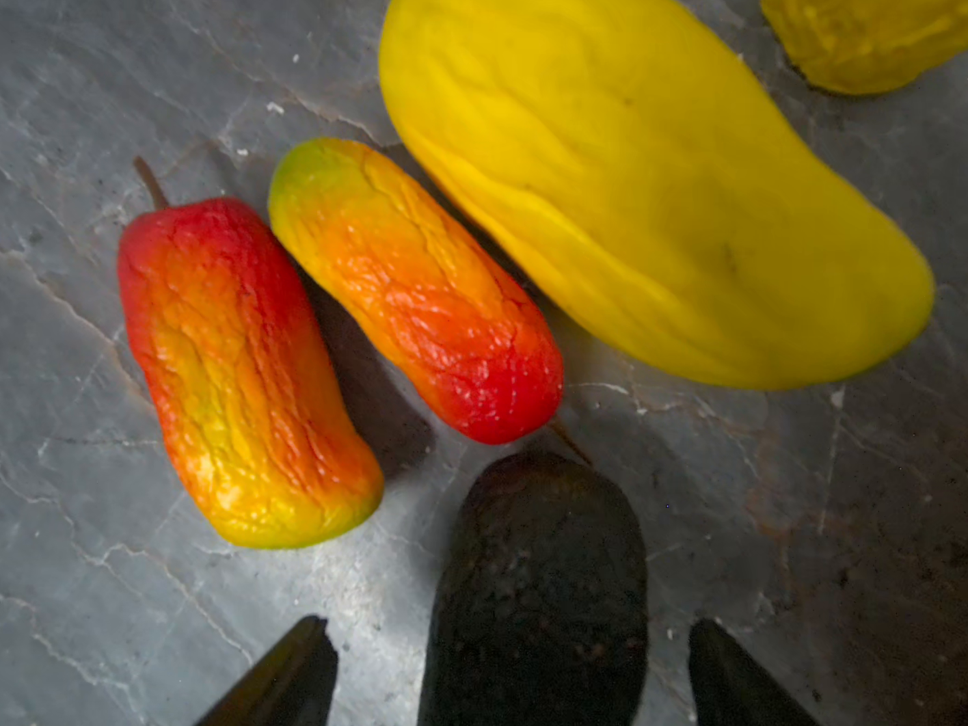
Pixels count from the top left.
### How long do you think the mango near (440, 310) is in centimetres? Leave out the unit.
8

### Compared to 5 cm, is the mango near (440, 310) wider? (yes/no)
no

